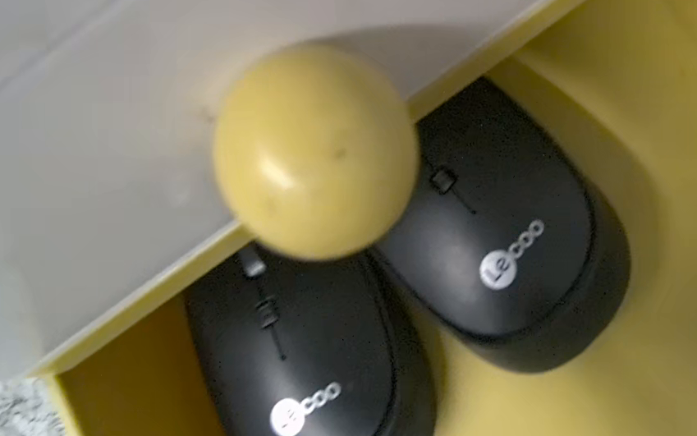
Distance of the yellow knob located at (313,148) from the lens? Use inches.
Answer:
2.8 inches
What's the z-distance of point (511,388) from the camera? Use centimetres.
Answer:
16.7 centimetres
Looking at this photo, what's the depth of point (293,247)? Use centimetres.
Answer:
7.8 centimetres
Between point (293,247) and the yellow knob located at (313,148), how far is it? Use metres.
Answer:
0.014 metres
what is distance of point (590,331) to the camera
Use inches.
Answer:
5.4 inches
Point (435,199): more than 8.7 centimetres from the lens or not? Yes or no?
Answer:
Yes
